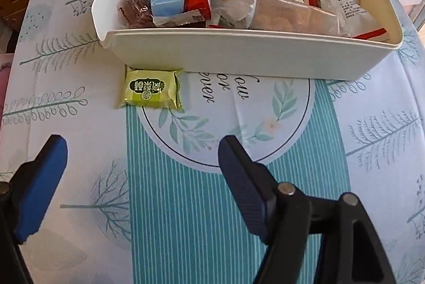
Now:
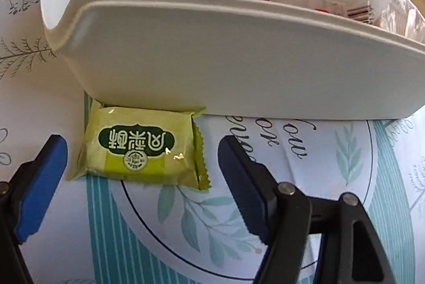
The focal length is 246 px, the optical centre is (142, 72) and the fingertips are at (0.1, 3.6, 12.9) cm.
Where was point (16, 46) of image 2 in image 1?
[82, 38]
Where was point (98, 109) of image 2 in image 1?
[130, 71]
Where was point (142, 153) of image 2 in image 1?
[149, 92]
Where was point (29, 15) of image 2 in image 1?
[87, 16]
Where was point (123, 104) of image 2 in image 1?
[142, 68]
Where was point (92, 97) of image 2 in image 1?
[128, 66]
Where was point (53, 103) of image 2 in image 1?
[108, 70]
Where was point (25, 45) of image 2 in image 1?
[88, 37]
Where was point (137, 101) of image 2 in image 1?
[149, 66]
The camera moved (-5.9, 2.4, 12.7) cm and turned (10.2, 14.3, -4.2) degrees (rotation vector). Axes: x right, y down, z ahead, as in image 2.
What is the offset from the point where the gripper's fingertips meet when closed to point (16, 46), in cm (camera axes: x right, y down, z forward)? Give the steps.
In image 1: (82, 38)
Lens distortion: significant, but it mostly cancels in the depth
Without the rotation = (82, 38) rotated by (-10.2, -14.3, 4.2) degrees = (14, 74)
Parallax in y = 74 - 46 = 28 px
Pixels from centre = 74 - 72 = 2 px
Depth = (focal length * move down - pixels from centre * move ahead) / parallax = (246 * 2.4 - 2 * 12.7) / 28 = (590.4 - 25.4) / 28 = 565 / 28 = 20.2 cm
Right of the camera ~ -11.5 cm
Down from the camera ~ -2.4 cm
From the fingertips = (right, down, depth) - fingertips = (-11.5, -2.4, 20.2) - (0.1, 3.6, 12.9) = (-11.6, -6.0, 7.3) cm
Between the fingers? no
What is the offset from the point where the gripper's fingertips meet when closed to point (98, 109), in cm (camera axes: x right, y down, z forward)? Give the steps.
In image 1: (130, 71)
Lens distortion: small
Without the rotation = (130, 71) rotated by (-10.2, -14.3, 4.2) degrees = (64, 113)
Parallax in x = 64 - 98 = -34 px
Pixels from centre = 64 - 142 = -78 px
Depth = (focal length * move right - pixels from centre * move ahead) / parallax = (246 * (-5.9) - (-78) * 12.7) / (-34) = (-1451.4 - (-990.6)) / (-34) = -460.8 / (-34) = 13.6 cm
Right of the camera = (x - centre x) * depth / focal length = (98 - 142) * 13.6 / 246 = -2.4 cm
Down from the camera = (y - centre y) * depth / focal length = (109 - 72) * 13.6 / 246 = 2.0 cm
From the fingertips = (right, down, depth) - fingertips = (-2.4, 2.0, 13.6) - (0.1, 3.6, 12.9) = (-2.5, -1.6, 0.7) cm
Between the fingers? maybe
